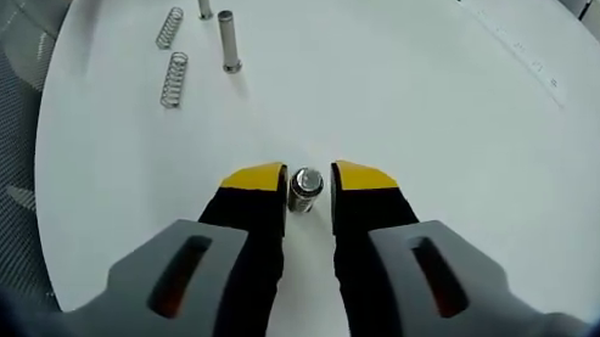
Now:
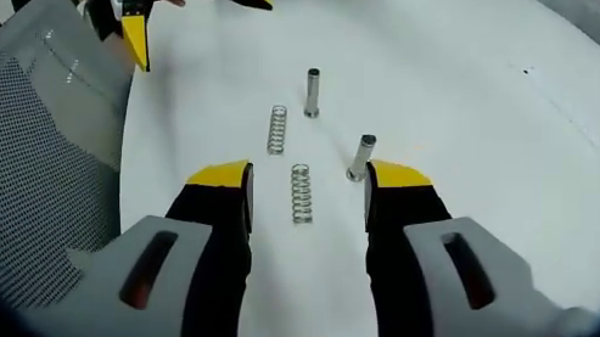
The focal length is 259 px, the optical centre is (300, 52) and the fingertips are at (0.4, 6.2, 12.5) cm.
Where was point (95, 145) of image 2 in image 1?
[28, 70]
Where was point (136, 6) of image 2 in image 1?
out of view
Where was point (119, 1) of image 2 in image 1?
out of view
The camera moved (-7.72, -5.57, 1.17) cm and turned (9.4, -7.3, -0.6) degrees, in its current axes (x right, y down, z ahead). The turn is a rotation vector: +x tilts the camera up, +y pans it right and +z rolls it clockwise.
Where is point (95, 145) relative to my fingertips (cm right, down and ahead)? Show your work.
In image 1: (28, 70)
Lens distortion: too large to triangulate
Depth ≈ 19.7 cm
Right of the camera ≈ -21.9 cm
Down from the camera ≈ 9.9 cm
Offset = (right, down, depth) - fingertips = (-21.9, 9.9, 19.7) - (0.4, 6.2, 12.5) = (-22.3, 3.7, 7.2) cm
Between the fingers? no
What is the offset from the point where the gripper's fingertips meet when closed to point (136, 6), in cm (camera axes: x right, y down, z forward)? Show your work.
In image 1: out of view, so can't triangulate
Depth ≈ 18.6 cm
Right of the camera ≈ -13.9 cm
Down from the camera ≈ -3.9 cm
Offset = (right, down, depth) - fingertips = (-13.9, -3.9, 18.6) - (0.4, 6.2, 12.5) = (-14.3, -10.1, 6.1) cm
Between the fingers? no
